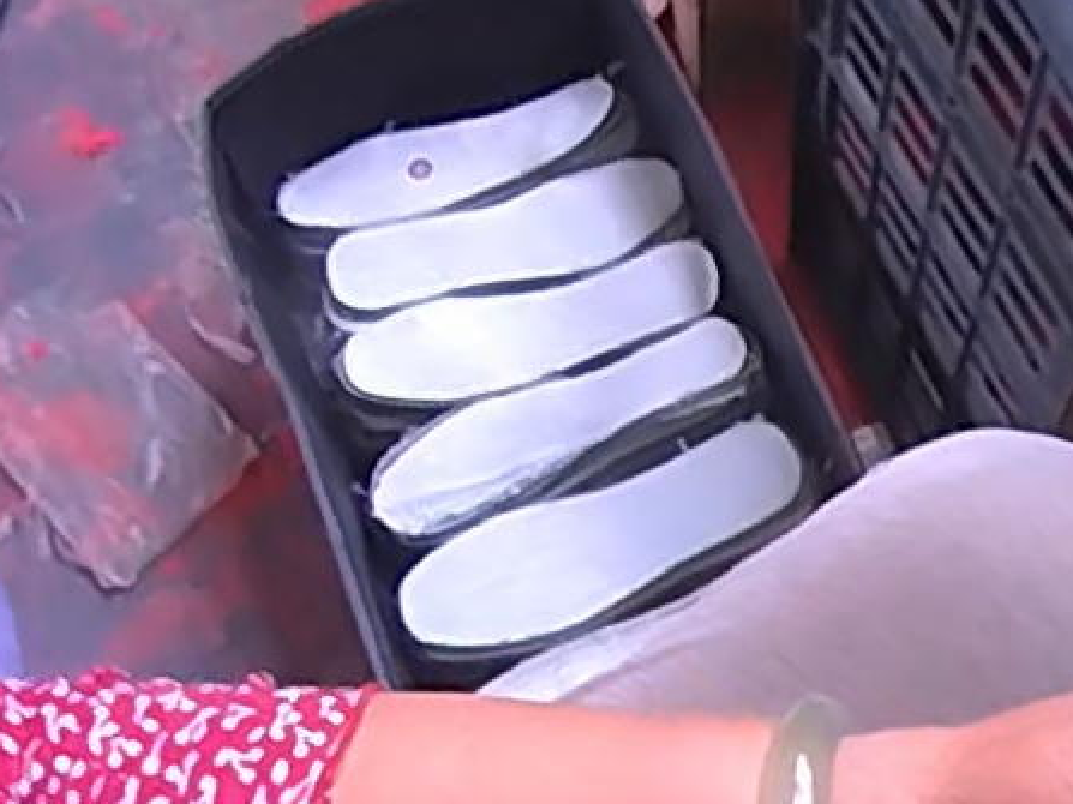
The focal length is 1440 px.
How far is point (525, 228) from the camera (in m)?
0.896
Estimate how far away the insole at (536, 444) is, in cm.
81.1
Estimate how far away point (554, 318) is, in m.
0.857
